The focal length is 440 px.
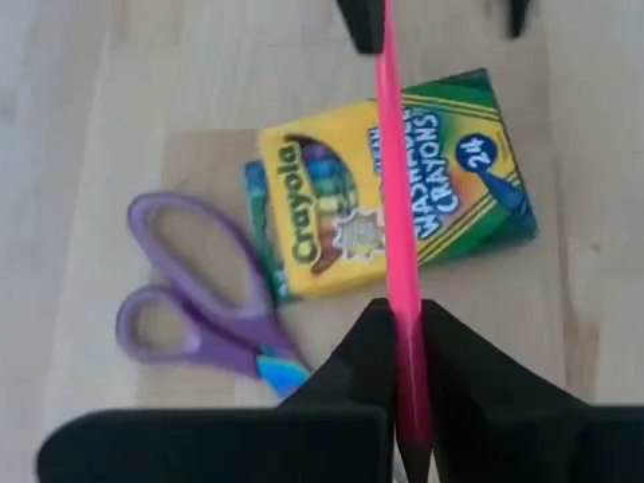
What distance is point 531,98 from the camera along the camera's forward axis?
18.8cm

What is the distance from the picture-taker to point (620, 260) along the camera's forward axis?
0.543ft

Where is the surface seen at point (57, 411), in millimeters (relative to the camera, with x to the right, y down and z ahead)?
(-122, 79, 213)

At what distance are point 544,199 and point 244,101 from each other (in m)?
0.151

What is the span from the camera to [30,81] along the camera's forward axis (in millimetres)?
260

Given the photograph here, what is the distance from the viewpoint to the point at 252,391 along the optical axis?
0.192 meters

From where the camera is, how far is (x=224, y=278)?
8.12 inches

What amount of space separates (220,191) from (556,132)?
0.517 ft

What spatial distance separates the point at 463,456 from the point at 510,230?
10.8cm

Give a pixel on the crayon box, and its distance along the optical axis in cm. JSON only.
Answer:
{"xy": [324, 195], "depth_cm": 17.5}

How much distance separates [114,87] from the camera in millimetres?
245

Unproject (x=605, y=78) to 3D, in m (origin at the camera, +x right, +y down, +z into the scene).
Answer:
(0.127, -0.073, 0.182)

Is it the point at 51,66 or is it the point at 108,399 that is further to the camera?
the point at 51,66

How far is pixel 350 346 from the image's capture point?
79mm

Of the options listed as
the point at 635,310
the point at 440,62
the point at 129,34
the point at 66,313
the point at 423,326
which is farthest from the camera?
the point at 129,34

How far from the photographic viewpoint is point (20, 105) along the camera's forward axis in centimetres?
25.8

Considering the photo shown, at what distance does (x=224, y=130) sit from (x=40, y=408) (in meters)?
0.157

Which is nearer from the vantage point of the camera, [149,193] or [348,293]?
[348,293]
